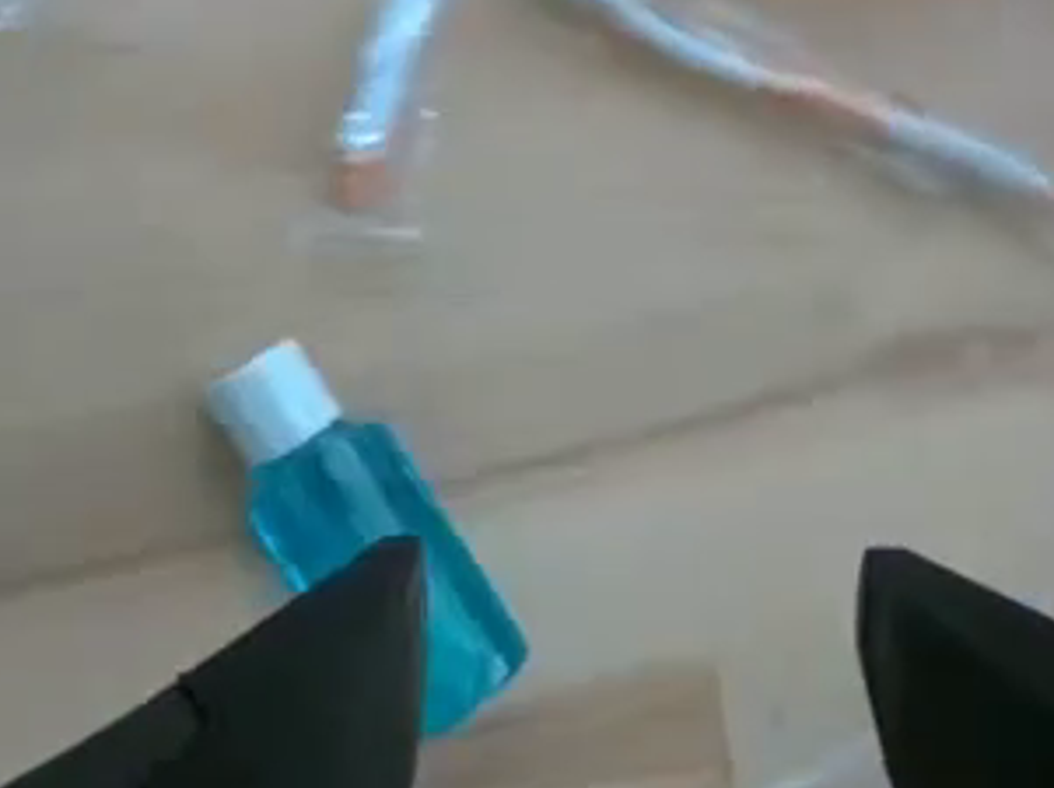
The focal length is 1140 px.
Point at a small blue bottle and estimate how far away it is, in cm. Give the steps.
Position in the image: (341, 492)
Edges: (287, 585), (431, 493)
Span in pixels = sqrt((431 - 287)^2 + (585 - 493)^2) = 171 px
Actual span: about 3.6 cm
Depth = focal length * actual span / span in pixels = 1140 * 3.6 / 171 = 24.0 cm
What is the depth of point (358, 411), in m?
0.26
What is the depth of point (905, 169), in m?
0.31
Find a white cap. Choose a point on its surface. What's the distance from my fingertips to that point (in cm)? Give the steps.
Where the fingertips would meet: at (647, 592), depth: about 11.0 cm
White cap: at (271, 401), depth: about 23.9 cm
Forward = object depth - fingertip depth = 23.9 - 11.0 = 12.9 cm
Right of the fingertips: about -6.7 cm
Down from the fingertips: about -1.7 cm
Distance = sqrt(forward^2 + right^2 + down^2) = sqrt(12.9^2 + (-6.7)^2 + (-1.7)^2) = 14.6 cm
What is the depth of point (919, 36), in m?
0.32
